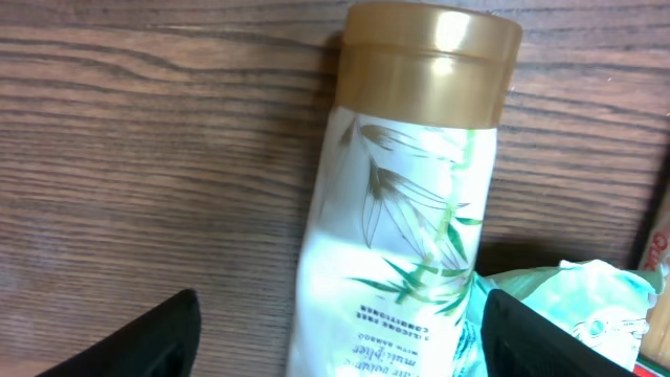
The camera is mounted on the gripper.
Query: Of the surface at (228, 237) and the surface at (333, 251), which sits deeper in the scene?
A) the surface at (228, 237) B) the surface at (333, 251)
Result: A
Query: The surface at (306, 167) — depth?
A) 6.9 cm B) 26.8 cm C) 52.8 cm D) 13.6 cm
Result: D
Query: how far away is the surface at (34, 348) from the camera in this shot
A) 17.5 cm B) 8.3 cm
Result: A
